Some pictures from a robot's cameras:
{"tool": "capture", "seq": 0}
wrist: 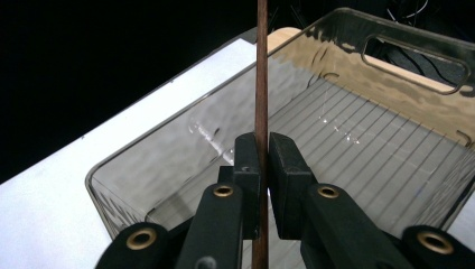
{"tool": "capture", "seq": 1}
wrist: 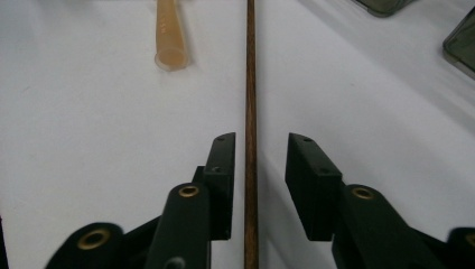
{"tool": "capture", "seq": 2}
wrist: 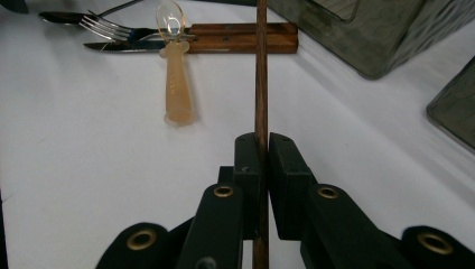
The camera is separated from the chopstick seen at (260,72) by 4.1 inches.
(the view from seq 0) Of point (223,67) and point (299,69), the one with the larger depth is point (223,67).
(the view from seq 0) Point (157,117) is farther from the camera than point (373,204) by 3.9 inches.
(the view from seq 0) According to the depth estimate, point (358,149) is 8.6 inches from the camera.
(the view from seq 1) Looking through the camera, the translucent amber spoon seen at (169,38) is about 6.2 inches away.
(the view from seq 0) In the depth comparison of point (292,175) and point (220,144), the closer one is point (292,175).
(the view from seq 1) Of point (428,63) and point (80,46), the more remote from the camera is point (80,46).
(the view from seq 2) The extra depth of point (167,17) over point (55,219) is 2.8 inches.
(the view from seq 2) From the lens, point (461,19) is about 7.6 inches away.
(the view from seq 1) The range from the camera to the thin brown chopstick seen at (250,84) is 6.0 inches.
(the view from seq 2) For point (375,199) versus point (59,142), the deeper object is point (59,142).
